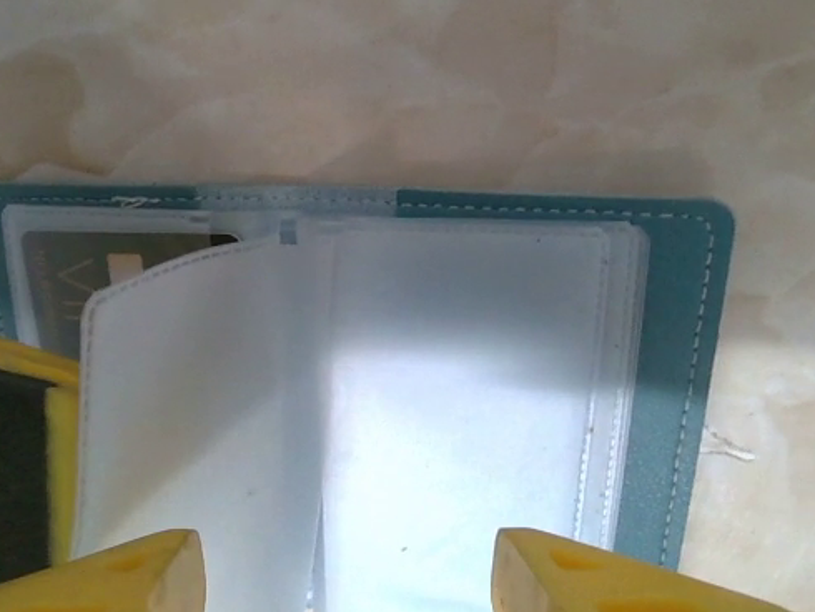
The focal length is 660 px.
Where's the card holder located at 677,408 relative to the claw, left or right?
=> right
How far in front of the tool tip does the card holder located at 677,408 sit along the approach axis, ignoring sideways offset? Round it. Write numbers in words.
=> four centimetres
